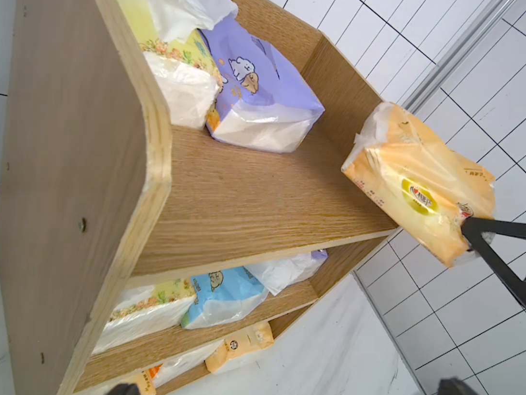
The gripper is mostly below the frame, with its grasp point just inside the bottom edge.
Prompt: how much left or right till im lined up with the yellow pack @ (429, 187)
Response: 0.123 metres to the right.

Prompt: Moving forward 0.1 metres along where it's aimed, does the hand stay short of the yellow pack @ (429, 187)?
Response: Yep.

